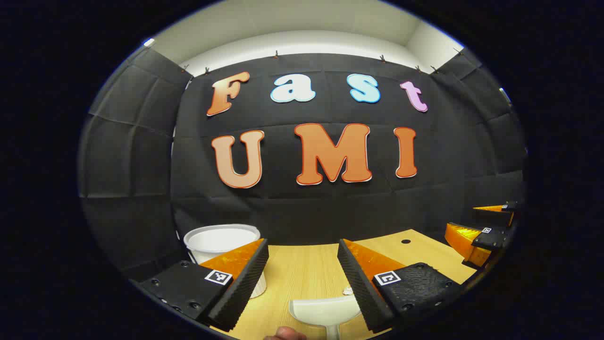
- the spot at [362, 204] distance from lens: 0.630 metres
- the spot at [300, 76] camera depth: 0.706 metres
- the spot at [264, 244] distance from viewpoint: 0.128 metres
